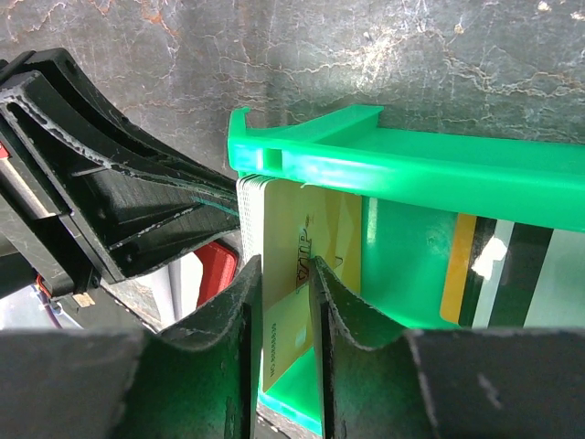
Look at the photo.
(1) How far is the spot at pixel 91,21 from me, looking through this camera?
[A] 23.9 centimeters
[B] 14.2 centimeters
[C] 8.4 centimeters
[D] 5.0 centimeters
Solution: [A] 23.9 centimeters
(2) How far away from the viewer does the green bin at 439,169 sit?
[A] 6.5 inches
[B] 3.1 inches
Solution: [B] 3.1 inches
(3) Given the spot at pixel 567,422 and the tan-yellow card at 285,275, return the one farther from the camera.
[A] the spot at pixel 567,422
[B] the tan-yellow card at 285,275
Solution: [B] the tan-yellow card at 285,275
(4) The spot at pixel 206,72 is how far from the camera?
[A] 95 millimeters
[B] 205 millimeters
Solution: [B] 205 millimeters
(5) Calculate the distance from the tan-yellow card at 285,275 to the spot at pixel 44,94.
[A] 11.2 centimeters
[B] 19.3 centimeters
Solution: [A] 11.2 centimeters
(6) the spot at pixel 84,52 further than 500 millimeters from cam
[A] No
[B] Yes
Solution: [A] No
